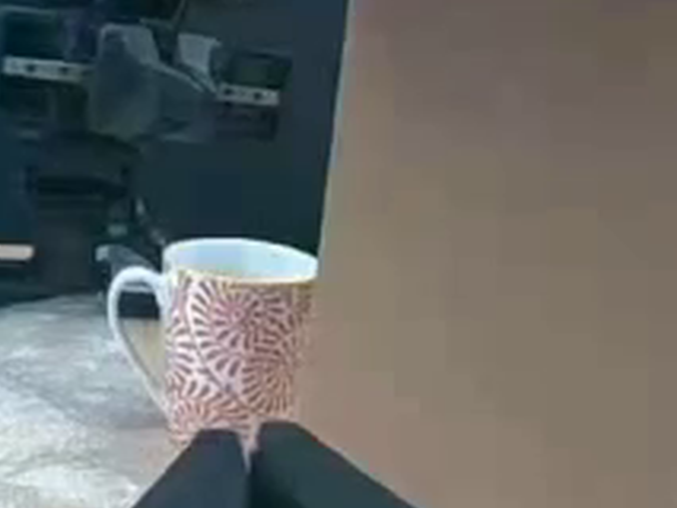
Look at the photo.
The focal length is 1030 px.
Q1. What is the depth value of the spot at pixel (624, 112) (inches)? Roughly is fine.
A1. 8 in from the camera.

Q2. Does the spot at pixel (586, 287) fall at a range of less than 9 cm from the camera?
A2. No.

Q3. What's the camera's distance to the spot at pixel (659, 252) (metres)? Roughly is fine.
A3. The depth is 0.19 m.

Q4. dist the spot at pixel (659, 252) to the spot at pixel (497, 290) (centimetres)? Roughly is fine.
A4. Close to 6 cm.

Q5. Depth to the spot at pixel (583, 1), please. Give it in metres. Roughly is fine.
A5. Its depth is about 0.21 m.

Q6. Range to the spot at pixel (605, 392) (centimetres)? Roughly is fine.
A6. Approximately 20 cm.

